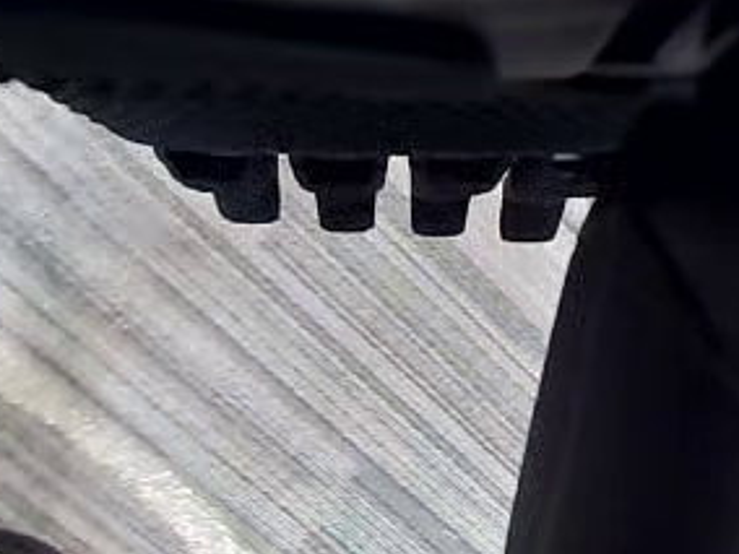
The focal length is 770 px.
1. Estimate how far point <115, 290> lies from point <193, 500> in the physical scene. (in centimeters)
Around 15.9cm
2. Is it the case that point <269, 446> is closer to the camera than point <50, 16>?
No
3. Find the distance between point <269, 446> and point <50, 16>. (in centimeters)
Around 53.2cm
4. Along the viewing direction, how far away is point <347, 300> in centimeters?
Around 61.2cm
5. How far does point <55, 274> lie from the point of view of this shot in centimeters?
Around 54.0cm
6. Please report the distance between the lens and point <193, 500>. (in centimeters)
Around 54.8cm
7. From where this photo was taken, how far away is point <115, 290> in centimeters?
Around 55.2cm
